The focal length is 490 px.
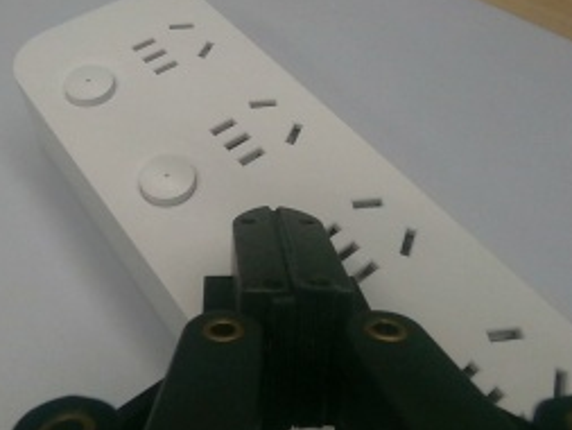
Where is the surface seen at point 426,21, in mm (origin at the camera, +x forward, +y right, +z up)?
(215, 57, 81)

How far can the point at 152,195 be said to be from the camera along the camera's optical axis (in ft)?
0.38

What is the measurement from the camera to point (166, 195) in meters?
0.12

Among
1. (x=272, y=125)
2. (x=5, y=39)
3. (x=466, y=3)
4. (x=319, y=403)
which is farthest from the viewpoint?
(x=466, y=3)

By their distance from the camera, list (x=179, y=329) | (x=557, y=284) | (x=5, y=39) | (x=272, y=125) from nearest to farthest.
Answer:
(x=179, y=329)
(x=272, y=125)
(x=557, y=284)
(x=5, y=39)

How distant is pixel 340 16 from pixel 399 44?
27 millimetres

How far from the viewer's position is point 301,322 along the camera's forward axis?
0.244ft

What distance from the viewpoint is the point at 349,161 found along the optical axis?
13.1cm

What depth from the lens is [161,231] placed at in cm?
11.3

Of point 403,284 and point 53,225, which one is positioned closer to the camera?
point 403,284

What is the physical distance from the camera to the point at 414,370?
6.5cm

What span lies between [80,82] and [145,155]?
0.104 ft

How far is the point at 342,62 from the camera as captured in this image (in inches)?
7.80

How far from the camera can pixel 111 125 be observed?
0.13 m

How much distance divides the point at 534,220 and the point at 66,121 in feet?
0.48

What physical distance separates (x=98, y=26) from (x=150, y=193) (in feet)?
0.22

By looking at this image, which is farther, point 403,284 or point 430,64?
point 430,64

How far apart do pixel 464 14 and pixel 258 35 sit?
0.09 metres

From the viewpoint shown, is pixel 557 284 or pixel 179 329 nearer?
pixel 179 329

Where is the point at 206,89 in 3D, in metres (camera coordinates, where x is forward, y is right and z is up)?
(0.138, -0.023, 0.036)

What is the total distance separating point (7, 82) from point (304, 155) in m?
0.12

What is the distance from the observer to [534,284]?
0.516ft

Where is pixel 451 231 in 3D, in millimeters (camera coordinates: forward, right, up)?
(124, 39, -4)
